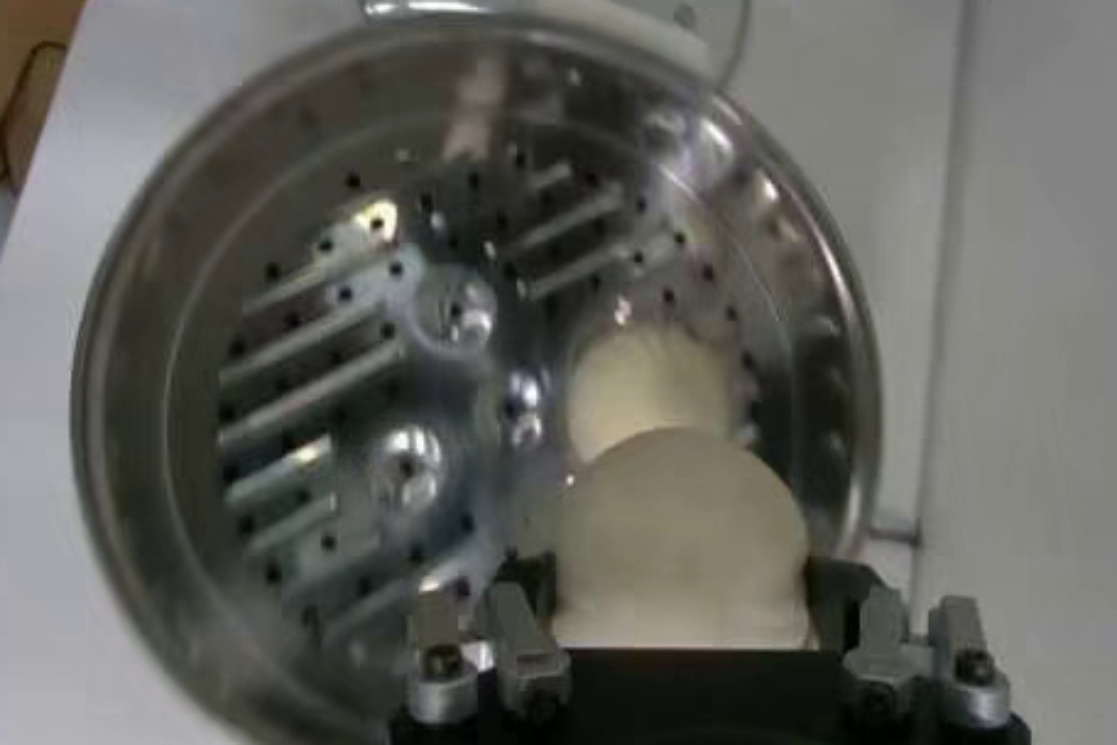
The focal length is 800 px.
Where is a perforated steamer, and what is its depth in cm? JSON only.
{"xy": [292, 457], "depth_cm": 34.2}
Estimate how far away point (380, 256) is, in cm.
36.2
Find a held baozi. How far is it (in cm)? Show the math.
Pixel: (677, 537)
Opposite edges: (557, 539), (804, 539)
Span in pixels = 804 − 557 = 247 px
True span ≈ 7.1 cm
Distance from the camera = focal length × true span ÷ span in pixels = 800 × 7.1 ÷ 247 = 23.0 cm
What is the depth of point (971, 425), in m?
0.55
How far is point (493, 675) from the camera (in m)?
0.16
